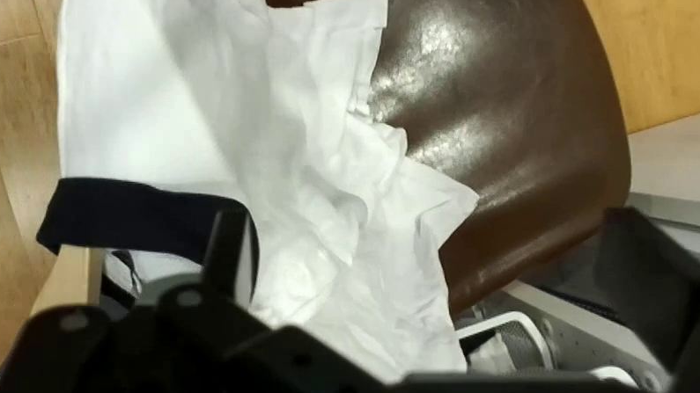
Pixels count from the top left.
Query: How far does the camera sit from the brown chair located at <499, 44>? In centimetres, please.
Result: 81.6 cm.
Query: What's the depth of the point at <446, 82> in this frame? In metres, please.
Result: 0.806 m.
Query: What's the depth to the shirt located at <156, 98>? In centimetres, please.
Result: 34.8 cm.
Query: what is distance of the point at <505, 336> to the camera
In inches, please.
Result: 34.5 in.
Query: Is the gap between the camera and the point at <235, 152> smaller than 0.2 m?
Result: No.
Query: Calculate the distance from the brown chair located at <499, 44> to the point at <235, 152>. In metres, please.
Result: 0.530 m.
